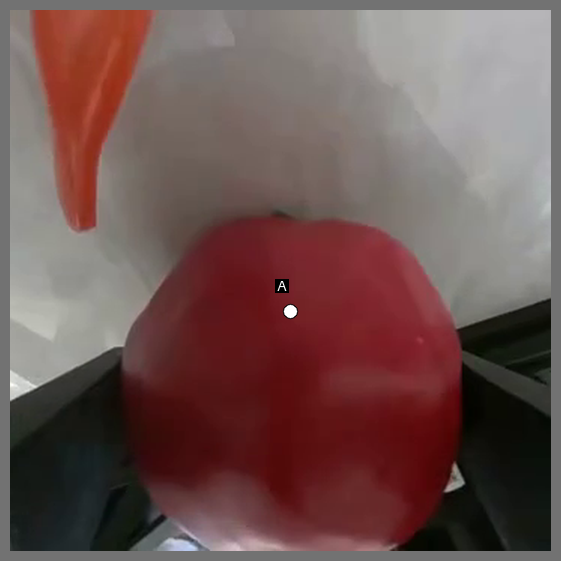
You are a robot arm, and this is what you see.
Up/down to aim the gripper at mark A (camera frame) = Up.
